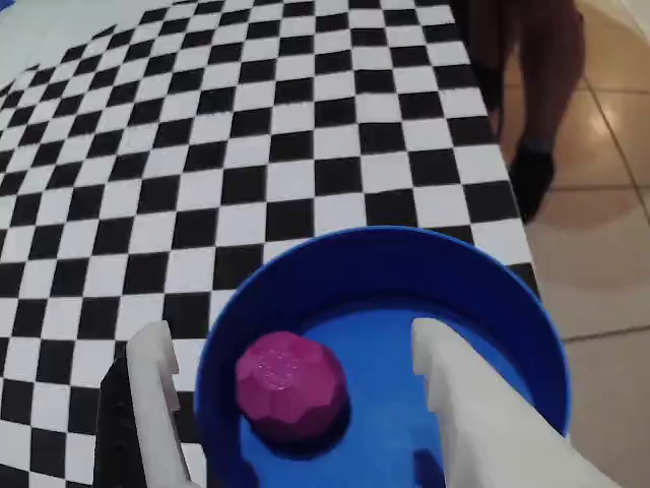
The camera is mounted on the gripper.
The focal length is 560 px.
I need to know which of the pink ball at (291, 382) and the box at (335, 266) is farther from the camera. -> the box
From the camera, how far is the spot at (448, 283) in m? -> 0.18m
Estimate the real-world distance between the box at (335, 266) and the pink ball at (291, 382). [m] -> 0.04m
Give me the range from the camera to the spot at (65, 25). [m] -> 0.34m
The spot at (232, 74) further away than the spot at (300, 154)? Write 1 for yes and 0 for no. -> 1
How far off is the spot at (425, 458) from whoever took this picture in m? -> 0.16m
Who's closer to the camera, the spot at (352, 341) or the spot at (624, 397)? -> the spot at (352, 341)
